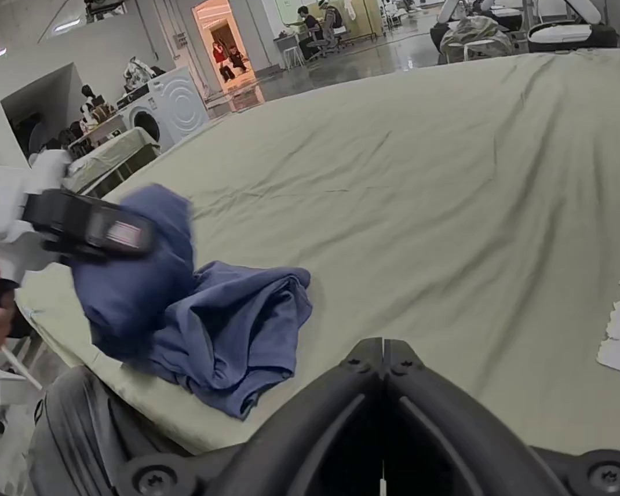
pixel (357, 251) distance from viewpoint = 34.5 centimeters.
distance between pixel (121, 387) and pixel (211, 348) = 14.7 centimeters.
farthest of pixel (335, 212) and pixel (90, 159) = Pixel (90, 159).
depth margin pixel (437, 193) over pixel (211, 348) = 9.6 centimeters.
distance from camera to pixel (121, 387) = 31.2 centimeters.
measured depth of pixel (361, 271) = 31.9 centimeters.
